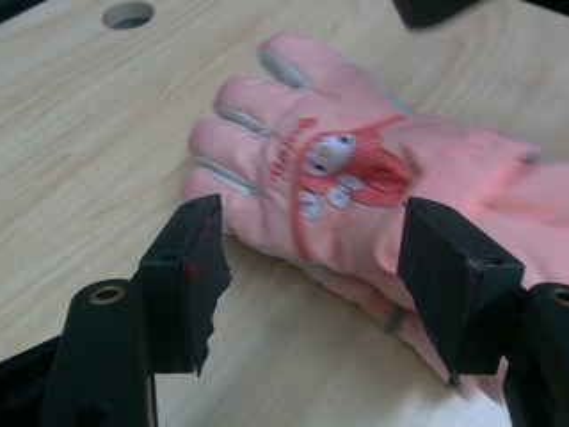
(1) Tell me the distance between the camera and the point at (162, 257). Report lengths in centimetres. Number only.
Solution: 7.6
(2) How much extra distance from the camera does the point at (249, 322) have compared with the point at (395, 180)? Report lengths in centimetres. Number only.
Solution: 5.4
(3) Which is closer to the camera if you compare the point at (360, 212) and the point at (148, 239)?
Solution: point at (360, 212)
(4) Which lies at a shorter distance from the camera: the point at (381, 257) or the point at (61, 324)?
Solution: point at (381, 257)
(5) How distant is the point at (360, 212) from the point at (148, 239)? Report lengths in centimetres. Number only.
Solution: 13.8
